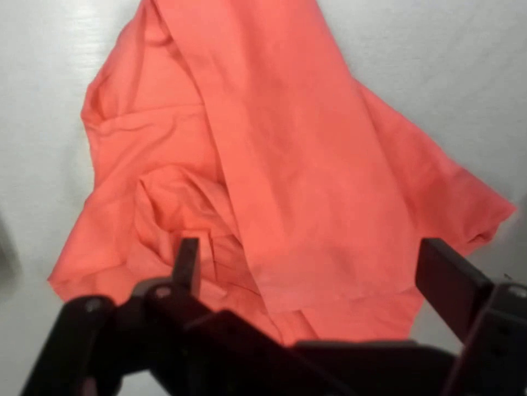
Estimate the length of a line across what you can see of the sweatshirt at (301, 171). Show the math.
True size ≈ 38.5 cm
Endpoints: (85, 130), (512, 212)
Size in pixels = √((512 − 85)² + (212 − 130)²) = 435 px
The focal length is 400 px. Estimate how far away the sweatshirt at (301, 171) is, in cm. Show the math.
Distance from the camera = focal length × true size / size in pixels = 400 × 38.5 / 435 = 35.4 cm
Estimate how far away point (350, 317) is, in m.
0.393
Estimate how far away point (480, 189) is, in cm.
36.1
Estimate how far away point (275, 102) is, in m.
0.345
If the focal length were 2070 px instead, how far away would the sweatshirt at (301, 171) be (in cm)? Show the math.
Distance from the camera = focal length × true size / size in pixels = 2070 × 38.5 / 435 = 183.2 cm
